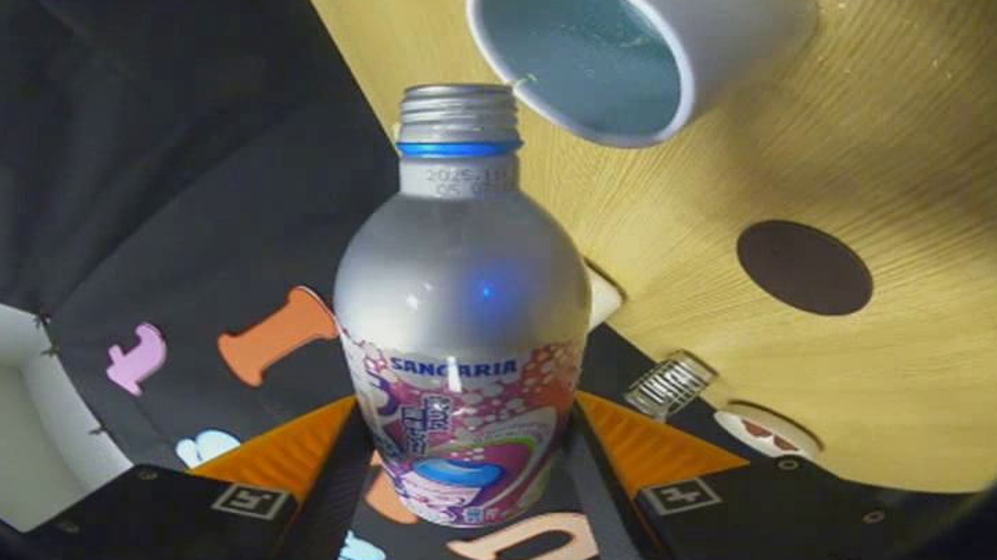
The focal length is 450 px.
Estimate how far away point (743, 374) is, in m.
0.364
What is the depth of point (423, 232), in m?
0.094
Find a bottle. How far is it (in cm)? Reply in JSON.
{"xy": [461, 282], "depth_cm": 8.8}
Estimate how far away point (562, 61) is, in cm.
12.5
